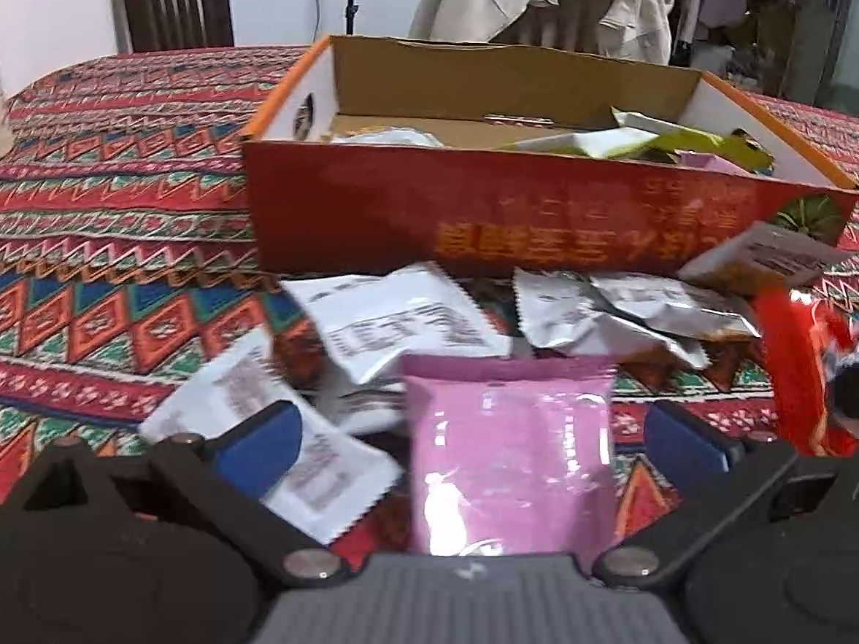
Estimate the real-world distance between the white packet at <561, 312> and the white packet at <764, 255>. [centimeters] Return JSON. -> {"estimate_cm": 10.0}
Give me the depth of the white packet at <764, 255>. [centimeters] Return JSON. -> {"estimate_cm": 22.6}
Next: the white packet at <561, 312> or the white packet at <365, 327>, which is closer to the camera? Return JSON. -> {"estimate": "white packet at <365, 327>"}
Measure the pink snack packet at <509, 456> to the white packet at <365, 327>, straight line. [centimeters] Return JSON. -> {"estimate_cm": 7.1}
